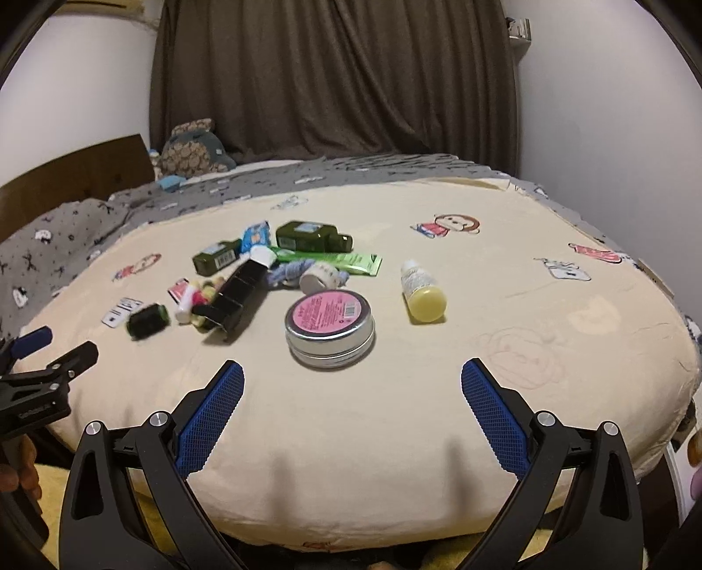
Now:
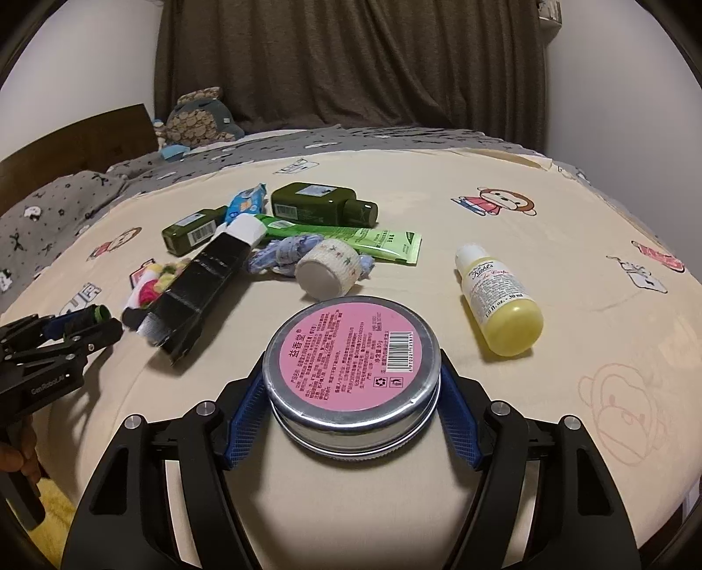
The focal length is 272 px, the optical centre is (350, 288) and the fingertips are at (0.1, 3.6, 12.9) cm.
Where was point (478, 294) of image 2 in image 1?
[407, 287]
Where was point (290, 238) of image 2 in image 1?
[294, 261]
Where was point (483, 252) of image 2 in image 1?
[415, 263]
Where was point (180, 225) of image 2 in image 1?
[208, 253]
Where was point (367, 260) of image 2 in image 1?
[343, 274]
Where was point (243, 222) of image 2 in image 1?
[260, 251]
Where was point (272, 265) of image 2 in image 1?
[282, 280]
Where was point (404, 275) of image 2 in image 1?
[368, 283]
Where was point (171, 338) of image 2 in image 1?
[227, 321]
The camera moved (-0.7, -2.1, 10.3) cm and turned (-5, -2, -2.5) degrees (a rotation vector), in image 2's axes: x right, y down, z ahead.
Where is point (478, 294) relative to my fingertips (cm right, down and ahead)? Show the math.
Match in image 1: (407, 287)
Lens distortion: too large to triangulate
Depth by eye: about 12.5 cm
Right of the camera: about 6.4 cm
Down from the camera: about 0.3 cm
Offset = (right, down, depth) - fingertips = (6.4, 0.3, 12.5) - (0.1, 3.6, 12.9) = (6.3, -3.3, -0.4) cm
If I closed now, would that point be between the fingertips? no
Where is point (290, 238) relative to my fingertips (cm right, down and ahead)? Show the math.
Match in image 1: (294, 261)
Lens distortion: small
With the camera's turn undone = (294, 261) rotated by (5, 2, 2.5) degrees = (305, 235)
Disparity in x = 305 - 290 = 15 px
Pixels from centre = 305 - 350 = -45 px
Depth = (focal length * move right - pixels from centre * move ahead) / disparity = (272 * (-0.7) - (-45) * 10.3) / 15 = (-190.4 - (-463.5)) / 15 = 273.1 / 15 = 18.2 cm
Right of the camera = (x - centre x) * depth / focal length = (290 - 350) * 18.2 / 272 = -4.0 cm
Down from the camera = (y - centre y) * depth / focal length = (238 - 288) * 18.2 / 272 = -3.3 cm
Offset = (right, down, depth) - fingertips = (-4.0, -3.3, 18.2) - (0.1, 3.6, 12.9) = (-4.1, -6.9, 5.3) cm
If I closed now, would that point be between the fingertips? no
